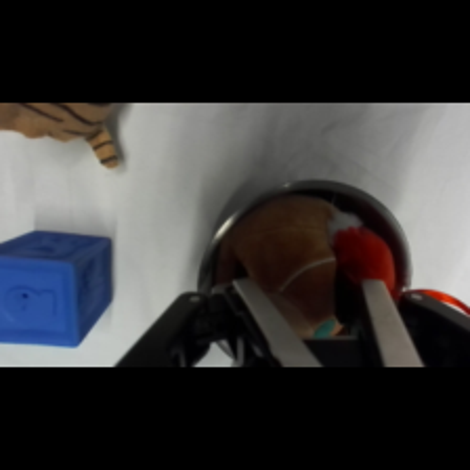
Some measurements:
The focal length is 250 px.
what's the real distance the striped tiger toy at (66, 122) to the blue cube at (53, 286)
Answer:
3.5in
